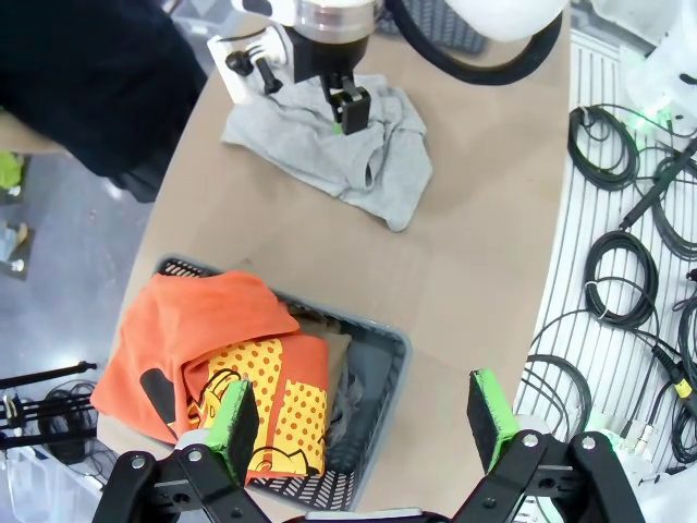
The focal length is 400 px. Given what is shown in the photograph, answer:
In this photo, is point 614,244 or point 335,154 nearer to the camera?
point 335,154

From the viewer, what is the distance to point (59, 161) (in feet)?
5.381

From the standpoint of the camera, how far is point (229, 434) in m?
0.103

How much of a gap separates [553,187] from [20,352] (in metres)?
2.342

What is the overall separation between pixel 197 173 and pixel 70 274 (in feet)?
4.766

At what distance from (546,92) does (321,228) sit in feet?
1.384

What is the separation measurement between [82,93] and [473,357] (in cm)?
70.6

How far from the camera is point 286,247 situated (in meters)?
0.540

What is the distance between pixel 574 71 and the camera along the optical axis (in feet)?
2.240

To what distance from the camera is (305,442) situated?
34.9cm

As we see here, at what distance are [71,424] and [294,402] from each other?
176.6 centimetres

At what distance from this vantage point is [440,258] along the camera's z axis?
517 mm

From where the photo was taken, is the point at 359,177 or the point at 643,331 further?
the point at 643,331

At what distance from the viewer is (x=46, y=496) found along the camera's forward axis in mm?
1311

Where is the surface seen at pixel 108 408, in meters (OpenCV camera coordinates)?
(-0.261, 0.157, 0.352)

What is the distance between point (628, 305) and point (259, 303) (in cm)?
66.2

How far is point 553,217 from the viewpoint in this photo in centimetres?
51.1

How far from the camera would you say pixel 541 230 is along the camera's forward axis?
1.673 ft

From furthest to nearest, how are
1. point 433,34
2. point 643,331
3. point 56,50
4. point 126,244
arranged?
point 126,244 > point 643,331 > point 433,34 > point 56,50

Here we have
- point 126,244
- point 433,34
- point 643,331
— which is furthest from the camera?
point 126,244

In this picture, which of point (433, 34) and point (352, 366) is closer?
point (352, 366)

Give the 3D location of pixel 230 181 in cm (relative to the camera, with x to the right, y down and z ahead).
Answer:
(-17.7, -12.2, 56.4)

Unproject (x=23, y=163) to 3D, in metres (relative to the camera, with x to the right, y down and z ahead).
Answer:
(-1.893, -0.577, 1.676)
